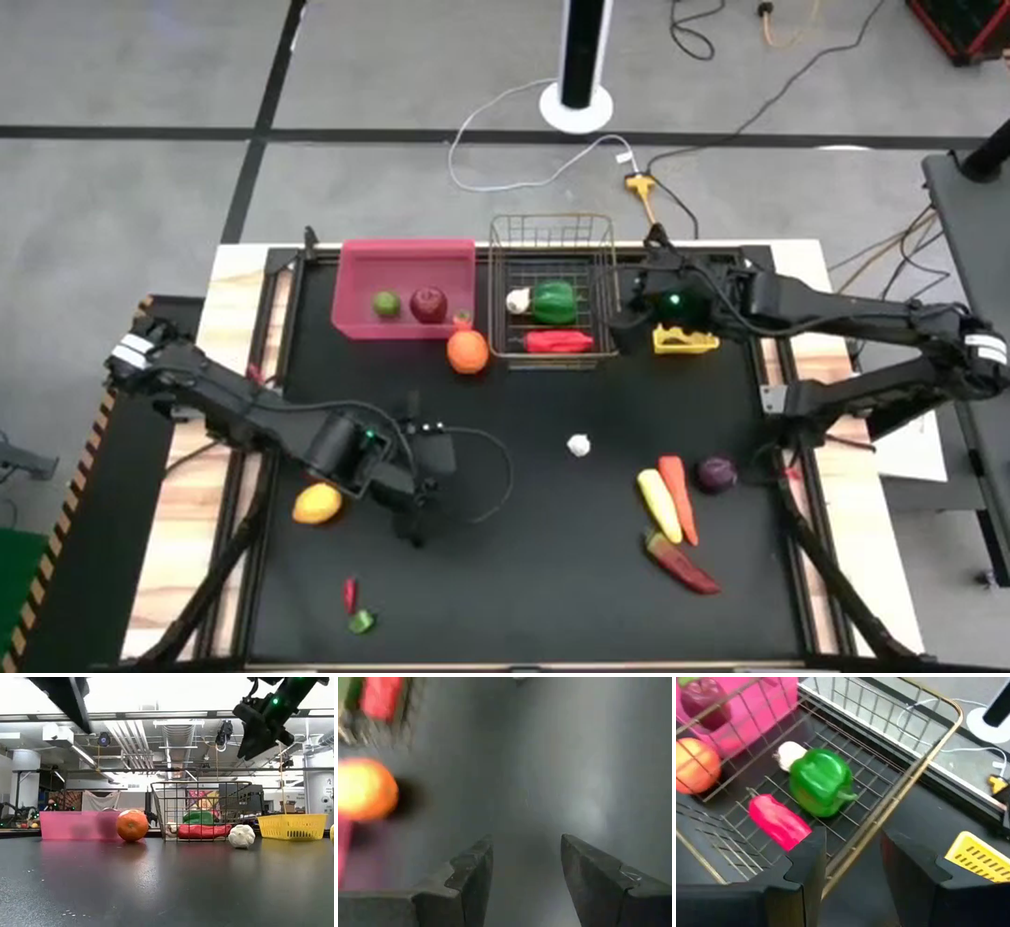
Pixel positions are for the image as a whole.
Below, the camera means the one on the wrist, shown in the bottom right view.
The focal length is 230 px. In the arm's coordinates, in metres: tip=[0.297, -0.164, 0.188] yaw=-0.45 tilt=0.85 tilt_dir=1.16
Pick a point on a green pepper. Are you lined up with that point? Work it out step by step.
Green pepper: at (818, 781)
Going straight down, the gripper lands at: (851, 889)
Error right in the picture ≈ -0.036 m
Error up in the picture ≈ 0.109 m
Picture right, in the arm's axes = (cos(yaw), sin(yaw)) = (cos(-0.45), sin(-0.45)) = (0.900, -0.435)
Picture up, in the arm's axes = (-sin(yaw), cos(yaw)) = (0.435, 0.900)
Move = error right × picture right + error up × picture up = -0.036 × (0.900, -0.435) + 0.109 × (0.435, 0.900) = (0.015, 0.114) m
Target = tip + move = (0.297, -0.164) + (0.015, 0.114) = (0.312, -0.050) m
Distance to move = √(0.015² + 0.114²) = 0.115 m
Lined up (within 0.02 m)? 0.115 ≥ 0.02, so no
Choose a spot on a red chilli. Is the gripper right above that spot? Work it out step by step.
Red chilli: at (779, 822)
Going straight down, the gripper lands at: (851, 889)
Error right in the picture ≈ -0.088 m
Error up in the picture ≈ 0.075 m
Picture right, in the arm's axes = (cos(yaw), sin(yaw)) = (cos(-0.45), sin(-0.45)) = (0.900, -0.435)
Picture up, in the arm's axes = (-sin(yaw), cos(yaw)) = (0.435, 0.900)
Move = error right × picture right + error up × picture up = -0.088 × (0.900, -0.435) + 0.075 × (0.435, 0.900) = (-0.047, 0.106) m
Target = tip + move = (0.297, -0.164) + (-0.047, 0.106) = (0.250, -0.058) m
Distance to move = √((-0.047)² + 0.106²) = 0.116 m
Lined up (within 0.02 m)? 0.116 ≥ 0.02, so no
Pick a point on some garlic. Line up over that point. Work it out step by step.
Garlic: at (789, 752)
Going straight down, the gripper lands at: (851, 889)
Error right in the picture ≈ -0.083 m
Error up in the picture ≈ 0.176 m
Picture right, in the arm's axes = (cos(yaw), sin(yaw)) = (cos(-0.45), sin(-0.45)) = (0.900, -0.435)
Picture up, in the arm's axes = (-sin(yaw), cos(yaw)) = (0.435, 0.900)
Move = error right × picture right + error up × picture up = -0.083 × (0.900, -0.435) + 0.176 × (0.435, 0.900) = (0.002, 0.195) m
Target = tip + move = (0.297, -0.164) + (0.002, 0.195) = (0.299, 0.031) m
Distance to move = √(0.002² + 0.195²) = 0.195 m
Lined up already (within 0.02 m)? 0.195 ≥ 0.02, so no
